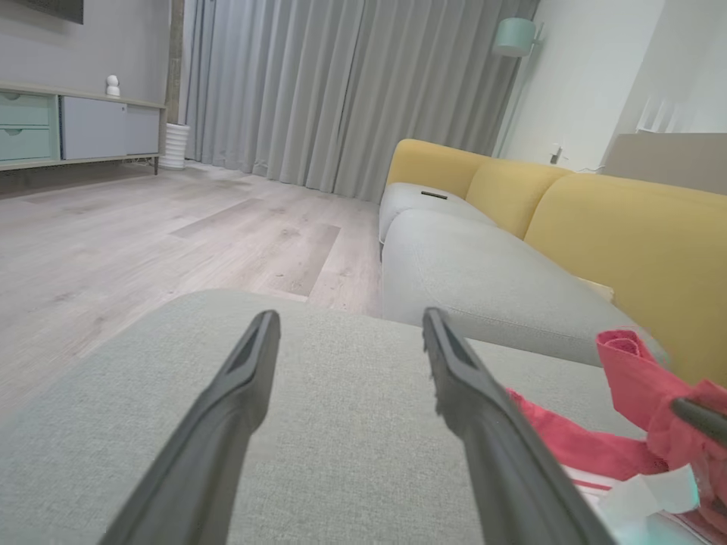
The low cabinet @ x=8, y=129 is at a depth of 1.52 m.
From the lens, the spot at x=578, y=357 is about 0.73 m away.
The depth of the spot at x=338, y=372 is 0.37 m.
